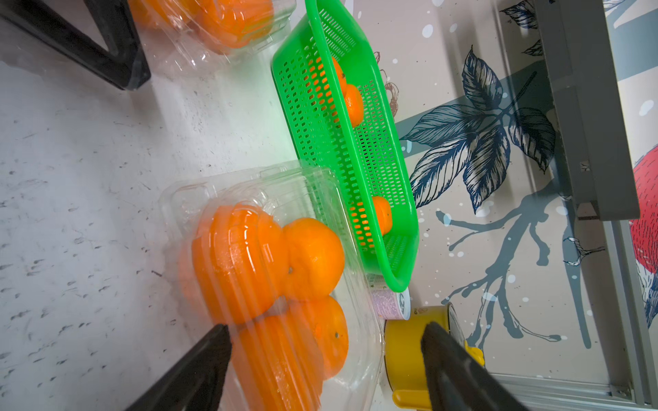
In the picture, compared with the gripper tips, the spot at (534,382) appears lower.
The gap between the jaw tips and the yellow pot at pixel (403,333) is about 402 millimetres.
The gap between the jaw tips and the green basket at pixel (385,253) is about 183 millimetres.
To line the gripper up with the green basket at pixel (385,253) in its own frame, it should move 65 millimetres right and 79 millimetres down.
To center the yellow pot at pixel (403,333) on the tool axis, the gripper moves 139 millimetres right and 305 millimetres down.
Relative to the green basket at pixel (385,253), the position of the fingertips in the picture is lower.
